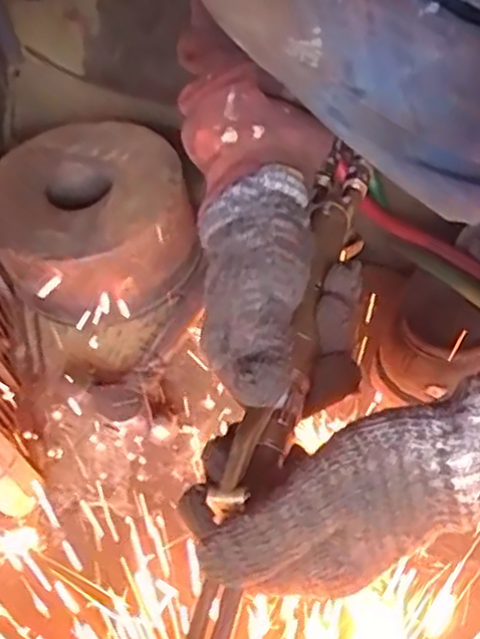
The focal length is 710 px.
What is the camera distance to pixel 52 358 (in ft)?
2.00

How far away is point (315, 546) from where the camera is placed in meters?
0.30

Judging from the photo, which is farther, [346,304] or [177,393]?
[177,393]

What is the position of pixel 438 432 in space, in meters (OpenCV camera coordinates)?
(0.085, 0.048, 0.295)

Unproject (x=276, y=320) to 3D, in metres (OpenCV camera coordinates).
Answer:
(0.019, 0.002, 0.365)

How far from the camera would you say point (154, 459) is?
1.748 ft

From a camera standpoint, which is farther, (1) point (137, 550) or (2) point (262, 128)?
(1) point (137, 550)

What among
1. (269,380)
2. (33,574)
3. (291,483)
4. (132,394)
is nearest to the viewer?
(291,483)

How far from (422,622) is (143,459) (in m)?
0.24

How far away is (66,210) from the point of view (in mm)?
598

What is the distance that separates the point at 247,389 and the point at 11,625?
25.7cm

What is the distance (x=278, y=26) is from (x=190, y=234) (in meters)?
0.35

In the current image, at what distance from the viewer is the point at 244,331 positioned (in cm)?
36.4

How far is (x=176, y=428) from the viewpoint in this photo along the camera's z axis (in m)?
0.54

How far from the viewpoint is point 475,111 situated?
32.9 centimetres

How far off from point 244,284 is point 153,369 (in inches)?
8.08

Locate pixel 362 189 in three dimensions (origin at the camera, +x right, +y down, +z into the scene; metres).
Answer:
(0.084, -0.087, 0.501)

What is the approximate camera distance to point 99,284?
0.57 metres

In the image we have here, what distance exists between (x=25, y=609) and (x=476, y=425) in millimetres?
335

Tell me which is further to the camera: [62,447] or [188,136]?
[62,447]

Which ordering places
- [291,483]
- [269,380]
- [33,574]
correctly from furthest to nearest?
[33,574], [269,380], [291,483]

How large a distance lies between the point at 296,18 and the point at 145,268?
0.35 m

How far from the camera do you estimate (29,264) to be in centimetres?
57.0
